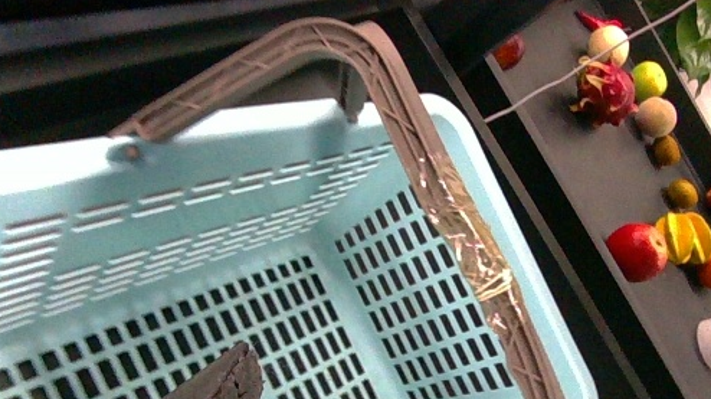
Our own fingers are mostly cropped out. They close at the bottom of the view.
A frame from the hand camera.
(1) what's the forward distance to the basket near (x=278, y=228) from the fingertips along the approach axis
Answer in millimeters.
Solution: 357 mm
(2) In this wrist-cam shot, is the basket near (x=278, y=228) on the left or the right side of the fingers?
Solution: left
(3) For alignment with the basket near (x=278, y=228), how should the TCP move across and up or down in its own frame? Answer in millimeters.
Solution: left: 139 mm; down: 149 mm
